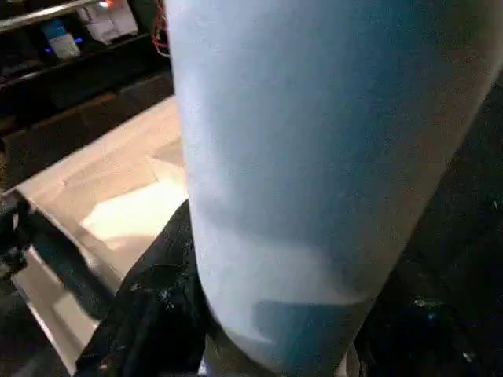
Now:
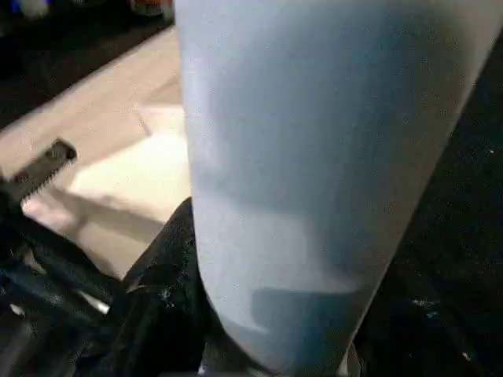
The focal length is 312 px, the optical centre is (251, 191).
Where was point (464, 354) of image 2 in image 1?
on the gripper
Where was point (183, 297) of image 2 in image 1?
on the gripper
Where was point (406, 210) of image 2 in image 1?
on the gripper
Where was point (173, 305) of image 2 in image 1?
on the gripper
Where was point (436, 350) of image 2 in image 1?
on the gripper
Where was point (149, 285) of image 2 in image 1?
on the gripper
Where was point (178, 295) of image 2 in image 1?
on the gripper
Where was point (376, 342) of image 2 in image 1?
on the gripper
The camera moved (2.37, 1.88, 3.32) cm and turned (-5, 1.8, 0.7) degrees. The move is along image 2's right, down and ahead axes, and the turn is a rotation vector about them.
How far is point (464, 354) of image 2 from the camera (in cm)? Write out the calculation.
Match in image 1: it moves with the camera, so can't triangulate
Depth by eye ≈ 5.6 cm
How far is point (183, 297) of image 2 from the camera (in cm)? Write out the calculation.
Match in image 1: it moves with the camera, so can't triangulate
Depth by eye ≈ 6.8 cm
